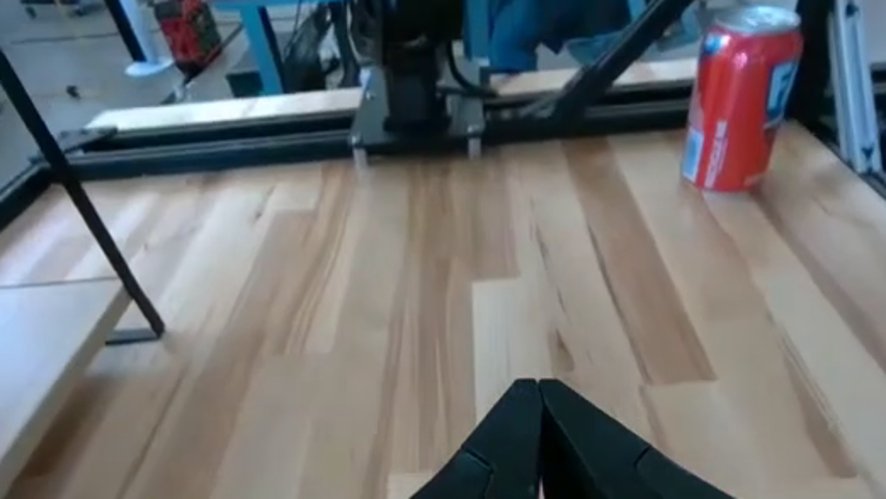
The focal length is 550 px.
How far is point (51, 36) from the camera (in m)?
4.163
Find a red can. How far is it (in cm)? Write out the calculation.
Pixel: (752, 41)
Opposite edges: (694, 89), (785, 106)
Size in the image = √((785 - 694)² + (106 - 89)²) = 93 px
Physical size ≈ 6.2 cm
Distance from the camera = focal length × physical size / size in the image = 550 × 6.2 / 93 = 36.7 cm
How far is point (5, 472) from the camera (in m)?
0.240
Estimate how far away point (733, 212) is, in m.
0.417
